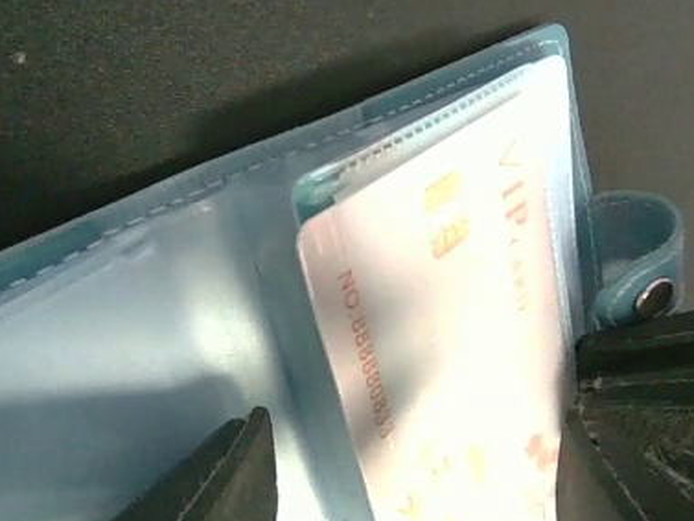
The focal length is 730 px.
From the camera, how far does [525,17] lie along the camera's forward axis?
0.136m

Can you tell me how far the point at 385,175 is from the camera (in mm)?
98

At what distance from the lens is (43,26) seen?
80 millimetres

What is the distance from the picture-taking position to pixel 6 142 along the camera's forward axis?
0.262ft

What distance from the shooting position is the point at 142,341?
3.56 inches

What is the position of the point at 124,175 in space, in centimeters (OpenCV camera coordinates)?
(-2.7, -1.0, 8.9)

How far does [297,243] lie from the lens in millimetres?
89

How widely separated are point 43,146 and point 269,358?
3.9 centimetres

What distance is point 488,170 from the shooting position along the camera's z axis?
11.2 cm

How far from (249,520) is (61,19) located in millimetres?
60

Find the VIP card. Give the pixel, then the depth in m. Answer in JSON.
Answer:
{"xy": [446, 350], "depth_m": 0.111}

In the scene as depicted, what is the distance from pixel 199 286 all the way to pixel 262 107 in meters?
0.026

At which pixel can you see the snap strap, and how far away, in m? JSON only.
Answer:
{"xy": [636, 262], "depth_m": 0.142}

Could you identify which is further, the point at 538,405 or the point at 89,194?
the point at 538,405

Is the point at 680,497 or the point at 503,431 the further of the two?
the point at 503,431

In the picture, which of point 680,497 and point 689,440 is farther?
point 689,440

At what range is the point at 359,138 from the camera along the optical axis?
0.102 meters

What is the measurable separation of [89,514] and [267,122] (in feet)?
0.178

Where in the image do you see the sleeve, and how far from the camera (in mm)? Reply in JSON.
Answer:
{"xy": [98, 332], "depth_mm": 87}

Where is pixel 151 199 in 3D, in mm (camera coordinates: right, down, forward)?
(-24, -8, 91)
